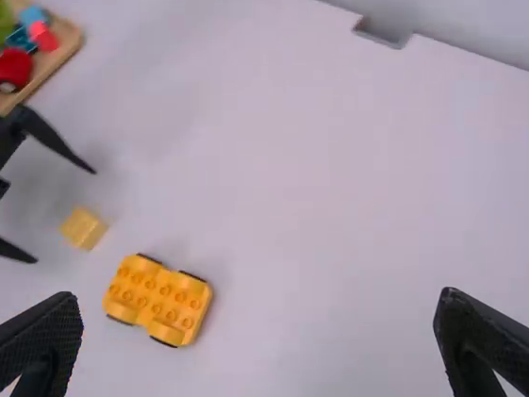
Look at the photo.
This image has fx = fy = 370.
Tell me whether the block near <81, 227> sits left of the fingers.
yes
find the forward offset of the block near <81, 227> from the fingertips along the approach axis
9.7 in
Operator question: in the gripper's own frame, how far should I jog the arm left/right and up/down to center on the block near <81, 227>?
left by 7.0 in, down by 5.6 in
